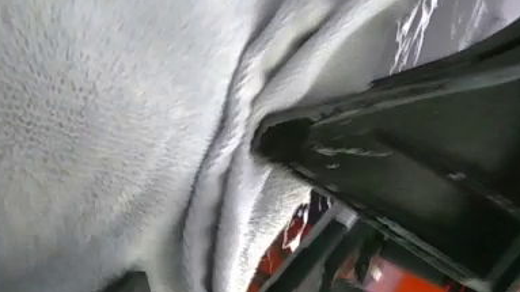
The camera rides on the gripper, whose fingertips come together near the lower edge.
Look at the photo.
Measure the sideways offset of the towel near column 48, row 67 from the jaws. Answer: 3 centimeters left
